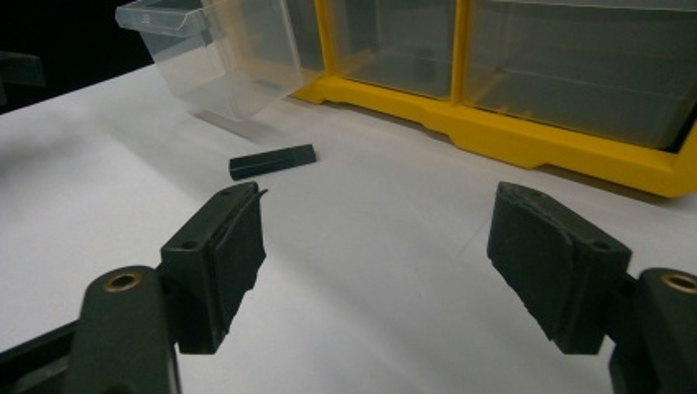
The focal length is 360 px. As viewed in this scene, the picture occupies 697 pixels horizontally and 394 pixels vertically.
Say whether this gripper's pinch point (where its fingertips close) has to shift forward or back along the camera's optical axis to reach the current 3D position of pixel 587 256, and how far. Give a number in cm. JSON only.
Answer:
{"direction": "back", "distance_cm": 4.5}

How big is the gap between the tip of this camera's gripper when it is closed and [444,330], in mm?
68

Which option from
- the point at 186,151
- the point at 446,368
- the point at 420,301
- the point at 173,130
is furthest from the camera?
the point at 173,130

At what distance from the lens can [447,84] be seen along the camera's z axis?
239mm

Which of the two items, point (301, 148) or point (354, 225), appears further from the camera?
point (301, 148)

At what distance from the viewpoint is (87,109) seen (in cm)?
39.5

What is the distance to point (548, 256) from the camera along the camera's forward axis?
0.254 feet

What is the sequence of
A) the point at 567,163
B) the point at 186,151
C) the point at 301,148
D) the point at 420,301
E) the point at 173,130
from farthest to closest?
the point at 173,130
the point at 186,151
the point at 301,148
the point at 567,163
the point at 420,301

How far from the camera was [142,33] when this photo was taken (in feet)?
0.92

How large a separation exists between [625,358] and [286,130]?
0.27 m

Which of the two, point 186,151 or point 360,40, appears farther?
point 186,151

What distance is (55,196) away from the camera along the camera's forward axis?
0.869 feet

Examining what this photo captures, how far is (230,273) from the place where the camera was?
3.05 inches

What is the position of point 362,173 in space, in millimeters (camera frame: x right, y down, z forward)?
(10, -16, 239)

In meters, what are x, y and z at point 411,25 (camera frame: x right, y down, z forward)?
(0.042, -0.114, 0.236)

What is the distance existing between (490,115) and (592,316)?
17.8 cm

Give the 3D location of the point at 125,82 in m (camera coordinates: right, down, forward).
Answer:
(-0.282, -0.145, 0.450)

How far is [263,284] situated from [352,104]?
0.18 metres

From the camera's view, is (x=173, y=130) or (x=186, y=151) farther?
(x=173, y=130)

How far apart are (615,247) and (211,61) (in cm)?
24.7

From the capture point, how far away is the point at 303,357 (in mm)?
147

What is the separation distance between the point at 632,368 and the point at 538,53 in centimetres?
17.7

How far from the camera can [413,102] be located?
256 millimetres

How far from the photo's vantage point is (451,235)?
0.19 m

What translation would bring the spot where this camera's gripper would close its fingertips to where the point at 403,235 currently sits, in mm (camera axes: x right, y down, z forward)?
(21, 14, 78)

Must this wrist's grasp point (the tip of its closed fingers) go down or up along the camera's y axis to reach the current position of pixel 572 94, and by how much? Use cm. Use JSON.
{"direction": "up", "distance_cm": 6.2}

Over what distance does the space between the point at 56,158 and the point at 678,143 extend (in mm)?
438
